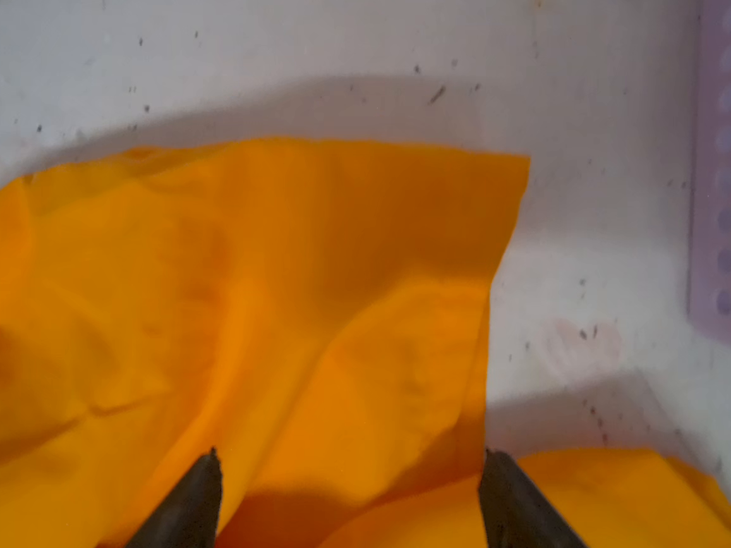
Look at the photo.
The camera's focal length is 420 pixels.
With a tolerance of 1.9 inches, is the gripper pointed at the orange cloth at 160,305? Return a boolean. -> false
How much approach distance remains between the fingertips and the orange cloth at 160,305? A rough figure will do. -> about 7 centimeters
